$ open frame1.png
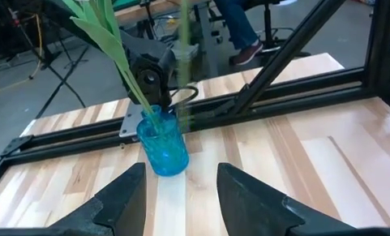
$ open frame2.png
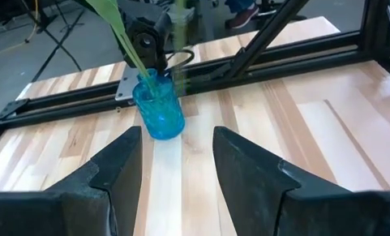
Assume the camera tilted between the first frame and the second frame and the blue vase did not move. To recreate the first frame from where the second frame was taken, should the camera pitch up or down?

up

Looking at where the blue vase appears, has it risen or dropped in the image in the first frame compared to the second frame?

dropped

